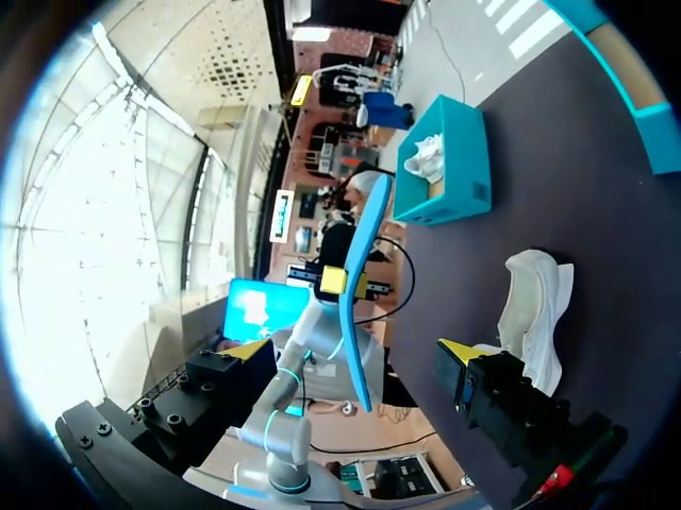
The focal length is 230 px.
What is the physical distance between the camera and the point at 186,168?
162.36 inches

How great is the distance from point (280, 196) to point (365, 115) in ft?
14.278

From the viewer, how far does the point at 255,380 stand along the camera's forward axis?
0.085m

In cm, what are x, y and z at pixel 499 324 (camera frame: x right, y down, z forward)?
(21.6, 9.5, 27.7)

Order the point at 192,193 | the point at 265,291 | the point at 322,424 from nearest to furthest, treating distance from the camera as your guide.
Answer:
the point at 265,291 < the point at 322,424 < the point at 192,193

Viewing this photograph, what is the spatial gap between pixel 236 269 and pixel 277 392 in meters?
6.387

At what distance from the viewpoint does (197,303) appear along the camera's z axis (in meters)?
4.775

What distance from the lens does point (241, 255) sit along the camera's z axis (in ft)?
19.728

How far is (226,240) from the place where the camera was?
18.962 feet

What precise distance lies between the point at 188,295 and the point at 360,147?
5.727 meters

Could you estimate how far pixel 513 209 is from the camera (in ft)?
1.243

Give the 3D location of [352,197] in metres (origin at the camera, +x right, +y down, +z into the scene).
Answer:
(-0.025, -0.607, 2.054)

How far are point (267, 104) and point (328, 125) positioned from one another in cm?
207.7

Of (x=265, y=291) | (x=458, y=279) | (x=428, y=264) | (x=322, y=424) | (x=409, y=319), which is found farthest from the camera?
(x=322, y=424)

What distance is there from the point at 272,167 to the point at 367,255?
24.620 ft

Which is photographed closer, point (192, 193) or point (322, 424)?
point (322, 424)

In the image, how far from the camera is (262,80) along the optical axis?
418.4 cm

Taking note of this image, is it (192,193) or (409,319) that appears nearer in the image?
(409,319)

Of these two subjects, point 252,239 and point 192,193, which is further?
point 252,239

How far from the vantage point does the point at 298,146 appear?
6.163 m

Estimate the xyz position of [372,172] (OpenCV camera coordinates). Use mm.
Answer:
(159, -807, 1922)

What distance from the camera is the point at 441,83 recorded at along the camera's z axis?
204.8 centimetres

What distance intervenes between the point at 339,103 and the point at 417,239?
20.032 ft
